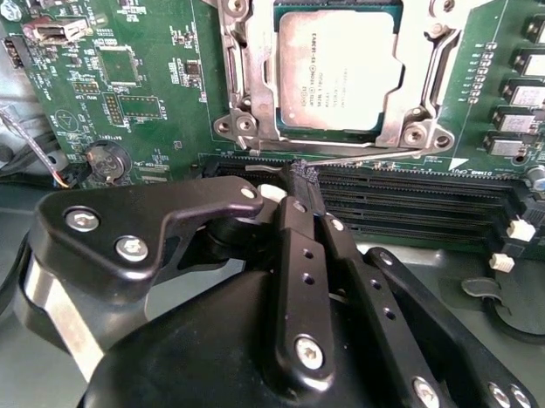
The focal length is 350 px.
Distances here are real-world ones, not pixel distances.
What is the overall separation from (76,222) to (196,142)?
0.334ft

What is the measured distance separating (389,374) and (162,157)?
0.481ft

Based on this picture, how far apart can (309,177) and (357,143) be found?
0.080ft

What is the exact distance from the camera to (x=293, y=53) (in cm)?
12.4

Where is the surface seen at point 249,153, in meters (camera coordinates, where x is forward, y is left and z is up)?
(0.164, 0.011, 0.024)

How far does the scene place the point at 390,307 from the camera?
87 millimetres

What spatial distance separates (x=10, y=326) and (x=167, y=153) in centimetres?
10.7

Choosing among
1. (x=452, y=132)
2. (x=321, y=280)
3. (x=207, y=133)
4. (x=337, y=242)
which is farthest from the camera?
(x=207, y=133)

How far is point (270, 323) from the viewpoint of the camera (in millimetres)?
71

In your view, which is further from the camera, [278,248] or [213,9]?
[213,9]

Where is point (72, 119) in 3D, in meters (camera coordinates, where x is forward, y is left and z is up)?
(0.173, 0.101, 0.043)

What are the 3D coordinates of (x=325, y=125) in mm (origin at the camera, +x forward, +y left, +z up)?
(139, -21, 31)

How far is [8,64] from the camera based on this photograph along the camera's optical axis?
177 millimetres

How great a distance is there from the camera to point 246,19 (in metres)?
0.12

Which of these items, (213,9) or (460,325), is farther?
(213,9)

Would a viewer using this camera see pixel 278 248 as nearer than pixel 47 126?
Yes

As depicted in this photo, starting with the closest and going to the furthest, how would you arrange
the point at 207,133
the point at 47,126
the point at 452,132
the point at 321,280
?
the point at 321,280, the point at 452,132, the point at 207,133, the point at 47,126

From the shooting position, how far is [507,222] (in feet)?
0.48

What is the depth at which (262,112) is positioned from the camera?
14.2 cm

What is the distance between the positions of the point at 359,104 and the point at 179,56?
0.08 metres

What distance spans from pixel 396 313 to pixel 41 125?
0.707ft

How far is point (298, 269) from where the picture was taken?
3.38 inches

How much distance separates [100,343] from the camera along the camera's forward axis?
6.2 cm
